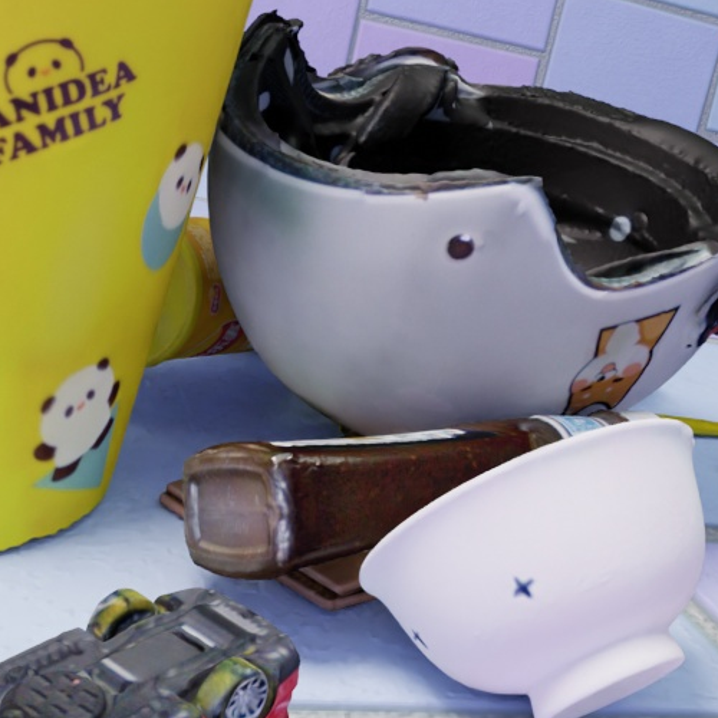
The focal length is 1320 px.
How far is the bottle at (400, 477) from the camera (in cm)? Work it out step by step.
Edge pixels: (186, 462), (622, 423)
Actual span ≈ 15.9 cm
Span in pixels = √((622 - 186)² + (462 - 423)²) = 438 px
Depth = focal length · actual span / span in pixels = 1320 · 15.9 / 438 = 47.9 cm
